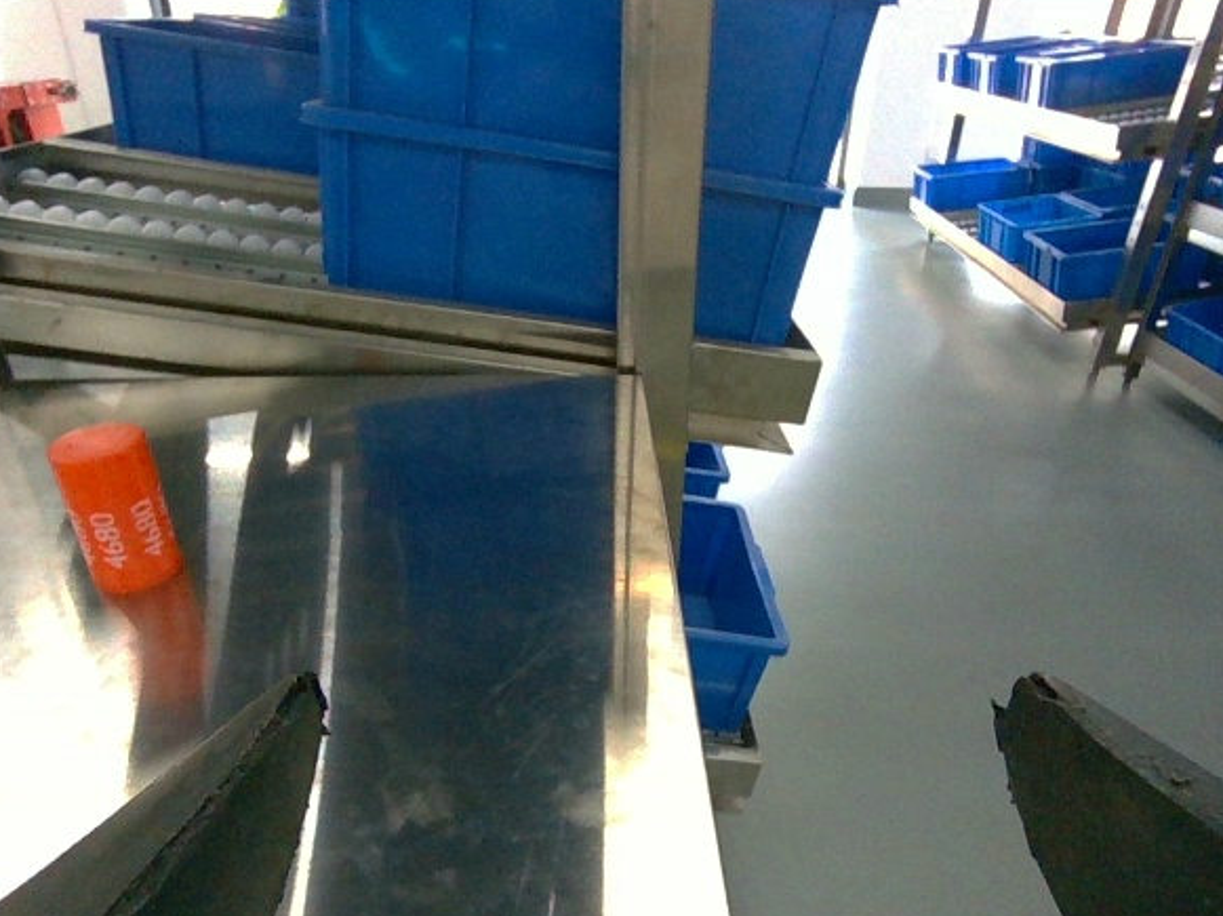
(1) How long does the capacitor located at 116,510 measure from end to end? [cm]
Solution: Roughly 9.3 cm.
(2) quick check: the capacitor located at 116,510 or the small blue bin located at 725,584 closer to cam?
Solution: The capacitor is closer.
